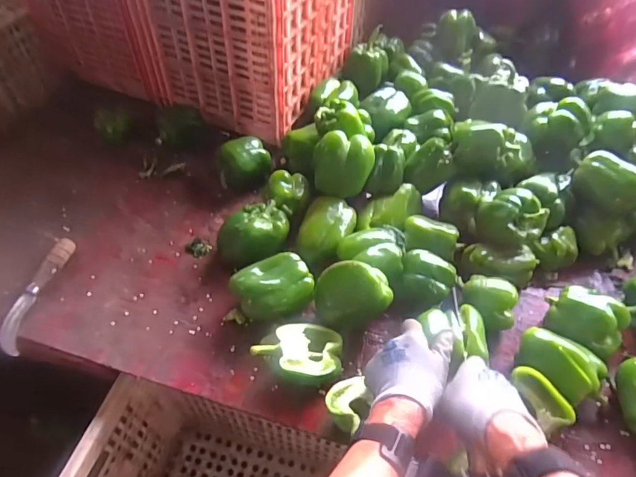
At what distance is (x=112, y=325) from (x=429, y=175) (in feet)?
1.887

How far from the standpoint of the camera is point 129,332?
24.77 inches

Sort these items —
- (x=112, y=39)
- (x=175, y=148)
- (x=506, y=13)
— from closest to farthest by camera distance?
(x=175, y=148) < (x=112, y=39) < (x=506, y=13)

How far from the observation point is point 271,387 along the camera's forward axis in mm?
570

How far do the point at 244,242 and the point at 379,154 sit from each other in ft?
0.904

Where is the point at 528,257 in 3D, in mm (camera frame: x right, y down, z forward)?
(324, 31, 673)

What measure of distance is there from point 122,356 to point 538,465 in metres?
0.523

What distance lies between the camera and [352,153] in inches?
27.17

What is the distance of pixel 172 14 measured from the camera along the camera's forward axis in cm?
84.6

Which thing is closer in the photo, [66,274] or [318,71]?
[66,274]

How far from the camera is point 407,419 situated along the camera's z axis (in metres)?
0.420

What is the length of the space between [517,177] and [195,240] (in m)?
0.580

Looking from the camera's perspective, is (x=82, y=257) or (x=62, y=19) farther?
(x=62, y=19)

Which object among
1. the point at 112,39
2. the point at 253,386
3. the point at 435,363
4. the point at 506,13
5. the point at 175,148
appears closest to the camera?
the point at 435,363

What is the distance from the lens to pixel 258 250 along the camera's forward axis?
0.670m

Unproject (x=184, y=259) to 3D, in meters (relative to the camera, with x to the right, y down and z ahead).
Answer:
(-0.227, 0.036, 0.731)

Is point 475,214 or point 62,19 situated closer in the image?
point 475,214

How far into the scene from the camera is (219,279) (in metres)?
0.693

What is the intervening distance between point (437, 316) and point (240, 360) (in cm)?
27.8

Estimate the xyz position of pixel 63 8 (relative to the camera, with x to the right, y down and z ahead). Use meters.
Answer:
(-0.605, -0.544, 1.043)

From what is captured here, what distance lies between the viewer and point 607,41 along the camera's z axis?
41.41 inches

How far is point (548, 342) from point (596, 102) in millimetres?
599

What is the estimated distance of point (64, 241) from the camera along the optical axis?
743 millimetres
